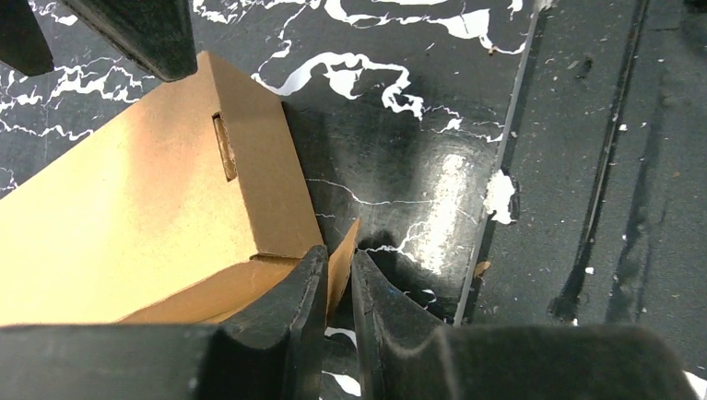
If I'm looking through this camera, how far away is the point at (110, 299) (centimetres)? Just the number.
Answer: 16.1
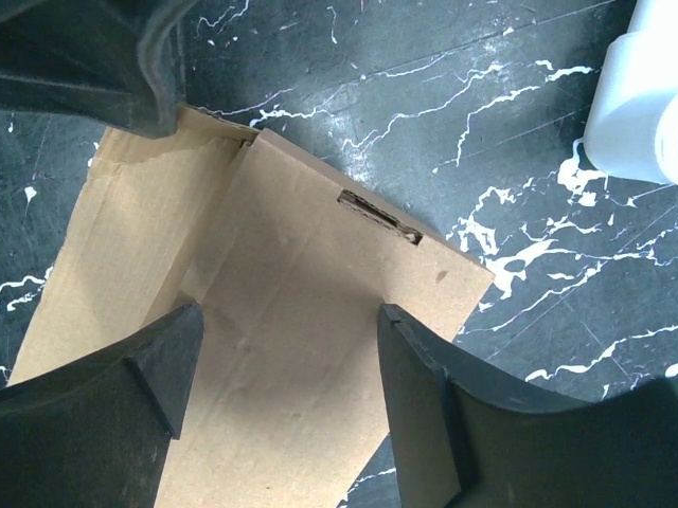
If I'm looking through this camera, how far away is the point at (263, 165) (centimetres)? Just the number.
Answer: 13.6
